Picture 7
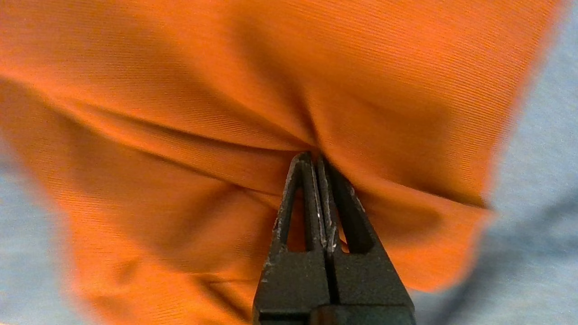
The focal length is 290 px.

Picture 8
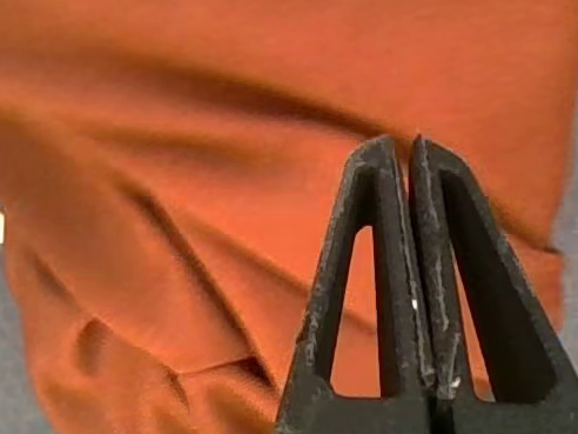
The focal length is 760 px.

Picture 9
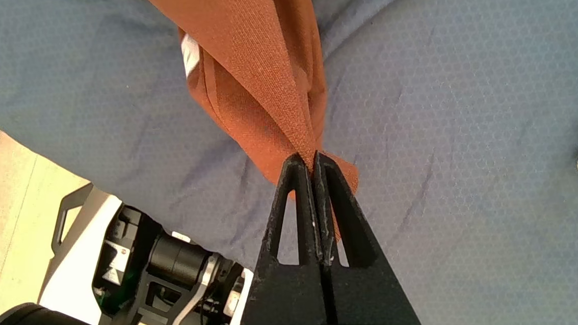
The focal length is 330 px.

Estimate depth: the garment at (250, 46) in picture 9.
about 13.1 centimeters
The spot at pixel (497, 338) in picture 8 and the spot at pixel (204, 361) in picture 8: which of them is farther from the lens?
the spot at pixel (204, 361) in picture 8
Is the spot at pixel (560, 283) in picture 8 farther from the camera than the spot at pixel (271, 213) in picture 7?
yes
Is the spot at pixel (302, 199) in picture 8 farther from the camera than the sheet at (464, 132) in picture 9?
no
